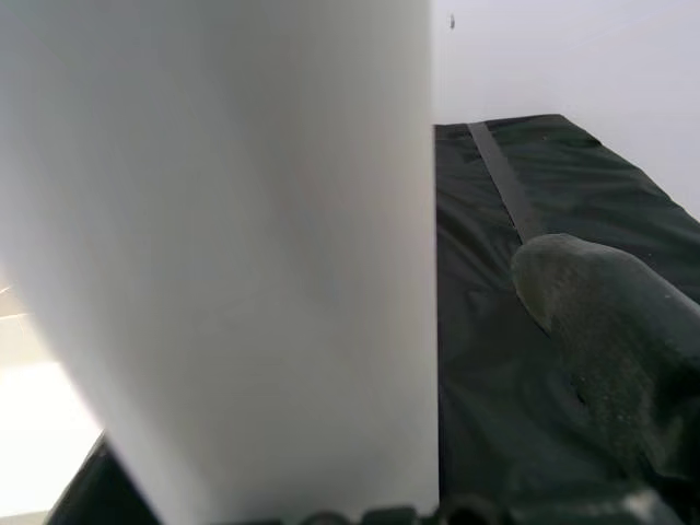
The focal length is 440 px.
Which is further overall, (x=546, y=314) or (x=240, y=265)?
(x=546, y=314)

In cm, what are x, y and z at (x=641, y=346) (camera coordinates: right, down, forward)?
(4.1, 1.3, 6.2)

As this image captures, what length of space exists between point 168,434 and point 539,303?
70 mm

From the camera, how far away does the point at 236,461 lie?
6.6 centimetres

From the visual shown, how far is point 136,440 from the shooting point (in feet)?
0.206

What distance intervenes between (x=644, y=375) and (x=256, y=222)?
0.184 feet

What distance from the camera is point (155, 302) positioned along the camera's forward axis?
0.178 ft

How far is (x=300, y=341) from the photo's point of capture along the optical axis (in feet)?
0.195

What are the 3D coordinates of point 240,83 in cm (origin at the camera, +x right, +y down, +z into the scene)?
(-1.1, -1.7, 4.4)

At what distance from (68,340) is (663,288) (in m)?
0.086

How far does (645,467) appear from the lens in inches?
2.37

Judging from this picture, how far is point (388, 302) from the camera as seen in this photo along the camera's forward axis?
2.55 inches

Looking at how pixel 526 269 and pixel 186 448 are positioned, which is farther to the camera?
pixel 526 269

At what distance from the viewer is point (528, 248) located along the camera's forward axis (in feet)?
0.313

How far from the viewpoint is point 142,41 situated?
41 millimetres

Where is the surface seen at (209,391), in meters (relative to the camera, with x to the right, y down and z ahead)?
(-0.019, 0.018, 0.060)

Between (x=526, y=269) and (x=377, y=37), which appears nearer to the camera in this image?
(x=377, y=37)

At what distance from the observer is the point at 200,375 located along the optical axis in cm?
5.9

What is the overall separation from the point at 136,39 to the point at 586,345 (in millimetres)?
75

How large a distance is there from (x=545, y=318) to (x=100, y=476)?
7.8 centimetres
